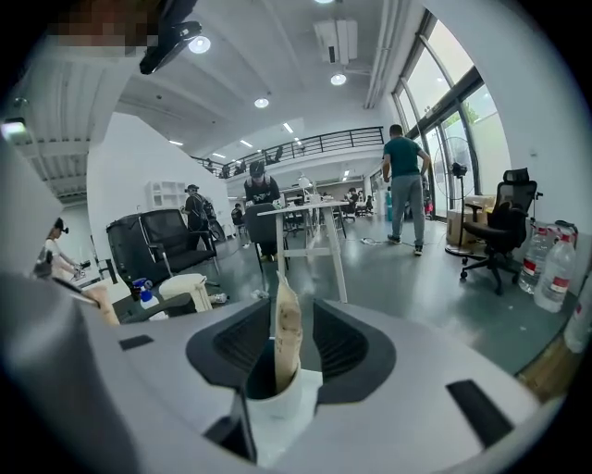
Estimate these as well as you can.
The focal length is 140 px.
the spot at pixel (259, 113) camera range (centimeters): 481
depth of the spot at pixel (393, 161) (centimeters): 146
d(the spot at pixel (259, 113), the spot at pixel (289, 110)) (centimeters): 127
